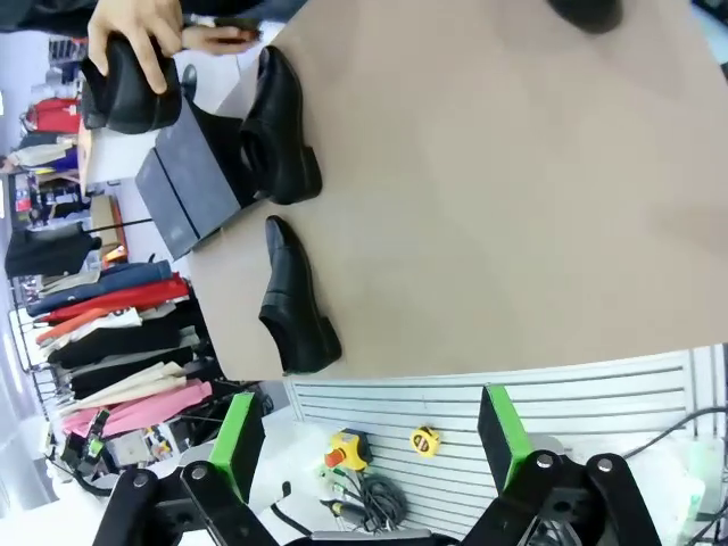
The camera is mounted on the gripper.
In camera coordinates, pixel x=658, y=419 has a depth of 437 millimetres.
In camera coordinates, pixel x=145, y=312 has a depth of 1781 millimetres.
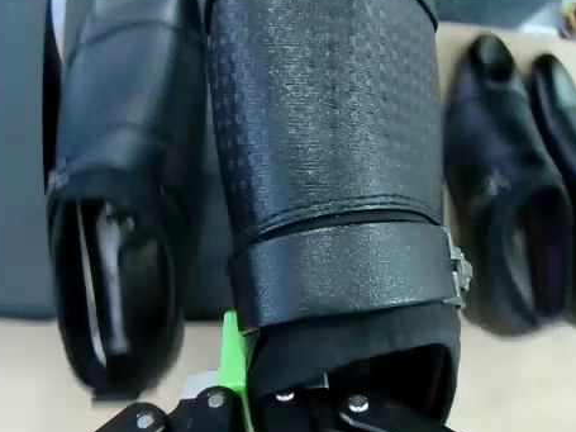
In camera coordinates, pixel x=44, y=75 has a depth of 275 millimetres.
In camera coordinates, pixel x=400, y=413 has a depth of 98 millimetres.
